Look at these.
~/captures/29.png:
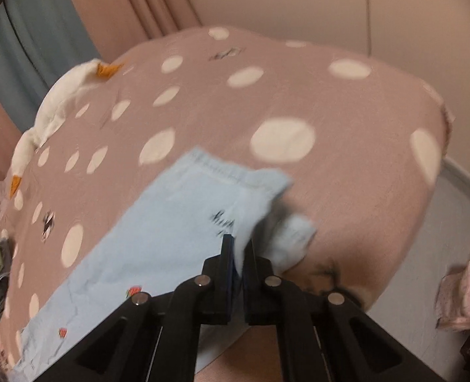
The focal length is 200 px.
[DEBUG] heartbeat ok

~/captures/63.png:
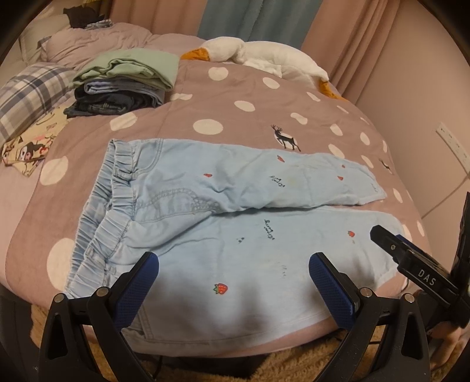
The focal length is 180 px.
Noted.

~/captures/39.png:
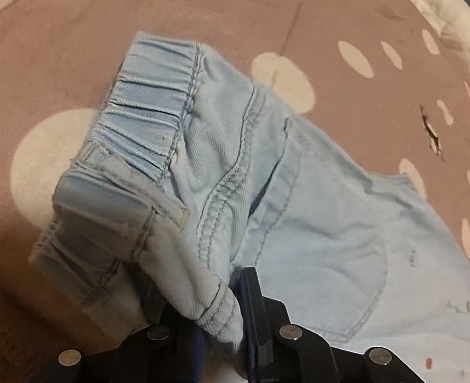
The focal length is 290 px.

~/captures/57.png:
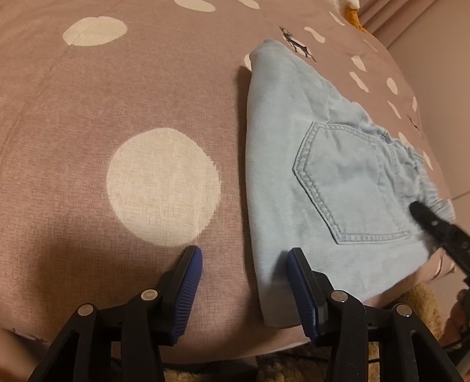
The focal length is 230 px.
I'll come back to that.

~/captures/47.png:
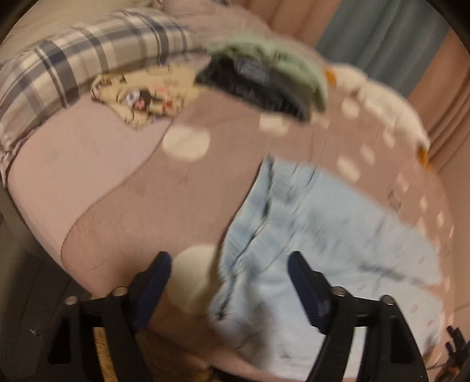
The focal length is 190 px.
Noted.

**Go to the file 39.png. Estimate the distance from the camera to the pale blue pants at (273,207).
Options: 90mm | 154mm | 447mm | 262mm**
154mm

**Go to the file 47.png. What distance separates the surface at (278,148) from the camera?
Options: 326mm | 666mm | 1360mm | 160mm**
326mm

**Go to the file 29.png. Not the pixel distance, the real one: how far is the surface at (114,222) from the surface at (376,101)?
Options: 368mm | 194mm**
368mm

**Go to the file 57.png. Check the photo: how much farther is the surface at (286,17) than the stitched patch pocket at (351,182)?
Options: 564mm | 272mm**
272mm

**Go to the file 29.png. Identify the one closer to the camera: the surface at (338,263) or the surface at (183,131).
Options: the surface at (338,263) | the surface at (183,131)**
the surface at (338,263)

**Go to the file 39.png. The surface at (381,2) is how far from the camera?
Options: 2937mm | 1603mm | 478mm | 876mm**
478mm

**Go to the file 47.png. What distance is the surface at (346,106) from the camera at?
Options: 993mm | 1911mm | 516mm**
516mm

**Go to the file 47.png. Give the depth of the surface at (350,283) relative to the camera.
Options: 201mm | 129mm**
201mm

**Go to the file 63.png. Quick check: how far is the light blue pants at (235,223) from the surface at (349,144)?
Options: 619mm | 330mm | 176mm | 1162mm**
619mm

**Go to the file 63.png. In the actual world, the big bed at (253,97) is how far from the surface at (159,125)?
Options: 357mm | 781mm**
357mm

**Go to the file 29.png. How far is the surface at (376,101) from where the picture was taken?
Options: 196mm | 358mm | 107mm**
196mm

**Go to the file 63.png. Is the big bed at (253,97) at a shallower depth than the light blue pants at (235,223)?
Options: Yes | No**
No

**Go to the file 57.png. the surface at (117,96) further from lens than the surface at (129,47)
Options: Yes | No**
No

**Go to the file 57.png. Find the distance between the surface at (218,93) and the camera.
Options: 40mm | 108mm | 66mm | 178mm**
178mm

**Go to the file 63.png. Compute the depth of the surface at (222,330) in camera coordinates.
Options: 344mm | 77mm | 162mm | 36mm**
162mm

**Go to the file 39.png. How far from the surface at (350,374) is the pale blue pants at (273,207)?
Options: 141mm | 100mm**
100mm

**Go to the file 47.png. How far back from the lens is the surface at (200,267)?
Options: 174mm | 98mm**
174mm

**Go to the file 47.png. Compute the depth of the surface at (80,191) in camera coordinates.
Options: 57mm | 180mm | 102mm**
180mm

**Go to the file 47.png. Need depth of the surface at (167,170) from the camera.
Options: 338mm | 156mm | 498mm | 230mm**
230mm

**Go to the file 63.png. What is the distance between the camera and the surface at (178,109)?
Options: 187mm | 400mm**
400mm

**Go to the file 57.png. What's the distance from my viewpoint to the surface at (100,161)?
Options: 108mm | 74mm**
108mm

